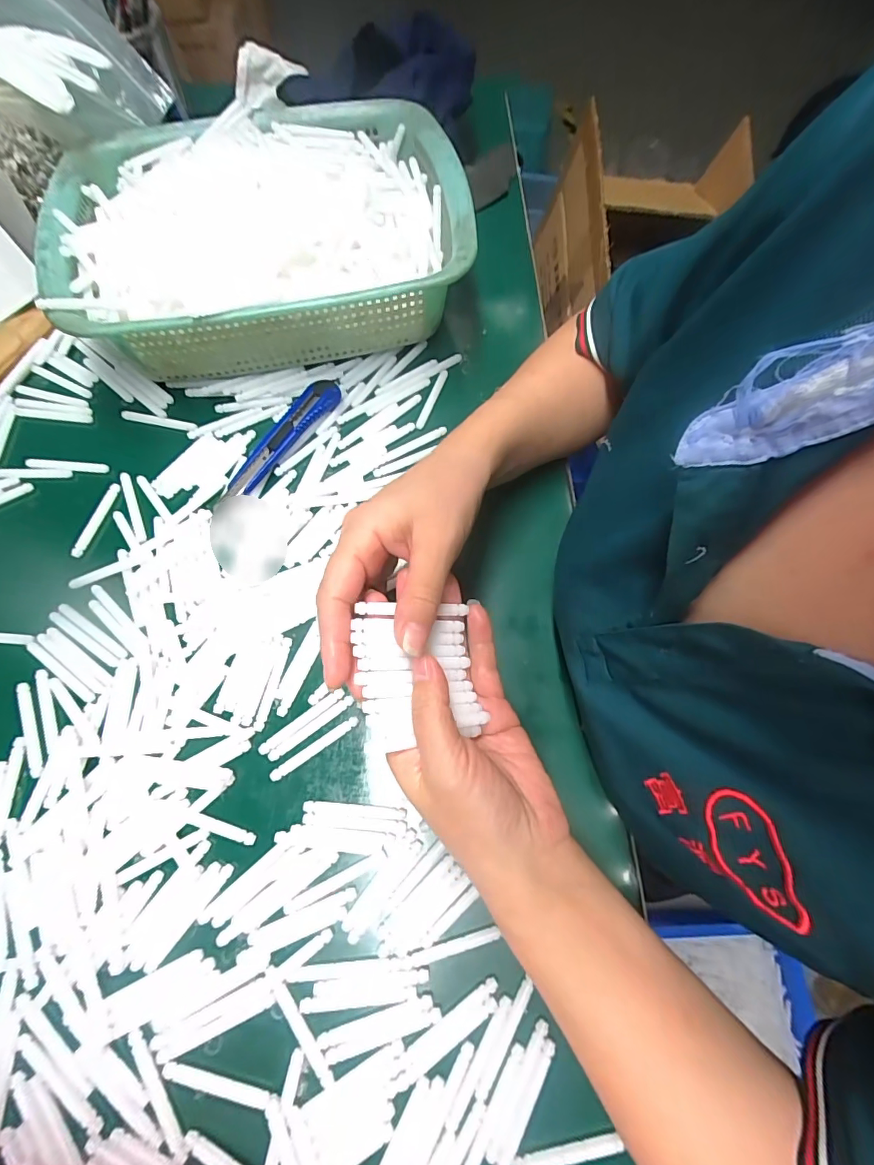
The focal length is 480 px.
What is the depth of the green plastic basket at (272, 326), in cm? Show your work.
Edge pixels: (37, 283), (476, 213)
Real size across the view ≈ 35.3 cm
Apparent size = sqrt((476 - 37)^2 + (283 - 213)^2) = 445 px
Distance from the camera = focal length * real size / apparent size = 480 * 35.3 / 445 = 38.1 cm
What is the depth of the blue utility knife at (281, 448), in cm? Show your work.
Edge pixels: (332, 381), (223, 501)
Real size across the view ≈ 12.1 cm
Apparent size = sqrt((332 - 223)^2 + (501 - 381)^2) = 162 px
Distance from the camera = focal length * real size / apparent size = 480 * 12.1 / 162 = 35.9 cm
